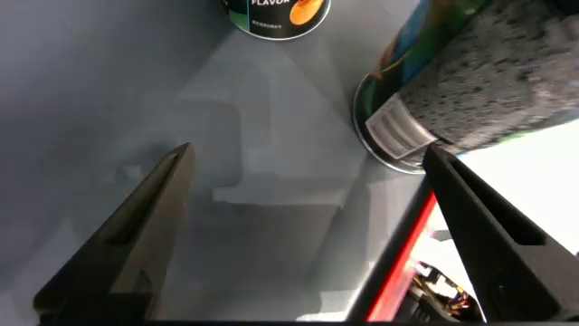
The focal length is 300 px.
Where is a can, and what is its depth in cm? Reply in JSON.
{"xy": [272, 19], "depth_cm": 15.6}
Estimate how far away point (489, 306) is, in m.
0.09
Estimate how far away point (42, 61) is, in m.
0.16
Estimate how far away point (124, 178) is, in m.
0.15
